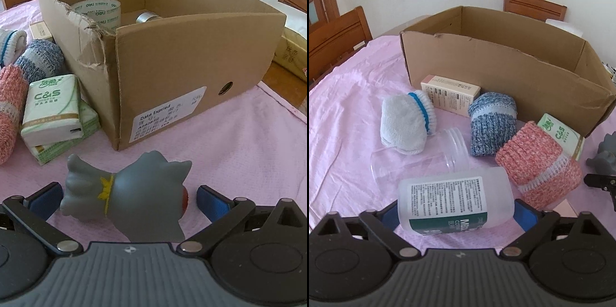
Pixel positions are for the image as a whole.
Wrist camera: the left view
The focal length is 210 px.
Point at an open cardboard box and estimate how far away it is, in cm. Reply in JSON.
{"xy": [193, 57], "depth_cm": 12.7}
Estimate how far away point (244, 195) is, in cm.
14.9
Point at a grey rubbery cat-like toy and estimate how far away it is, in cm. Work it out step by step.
Pixel: (128, 194)
Endpoints: (65, 188), (183, 200)
Size in the image = √((183 - 65)² + (200 - 188)²) = 119 px
Real size ≈ 6.8 cm
Distance from the camera = focal length · real size / size in the image = 210 · 6.8 / 119 = 12.0 cm
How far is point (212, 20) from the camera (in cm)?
11.0
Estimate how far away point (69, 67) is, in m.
0.200
